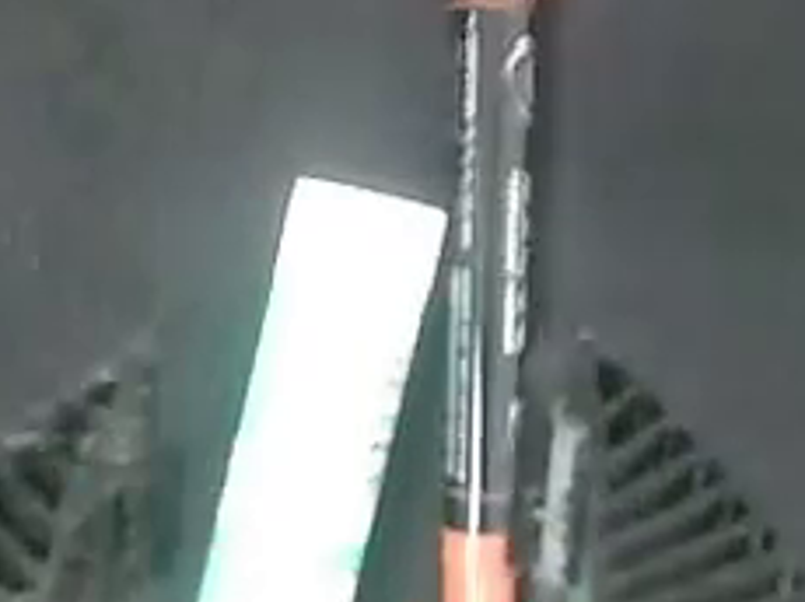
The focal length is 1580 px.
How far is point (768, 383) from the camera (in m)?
0.224
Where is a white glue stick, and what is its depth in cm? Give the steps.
Location: (355, 274)
Edges: (223, 490), (369, 525)
Size in pixels = sqrt((369 - 223)^2 + (525 - 490)^2) = 150 px
Actual size ≈ 2.0 cm
Depth = focal length * actual size / size in pixels = 1580 * 2.0 / 150 = 21.1 cm
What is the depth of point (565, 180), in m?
0.221
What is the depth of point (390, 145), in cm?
21.9
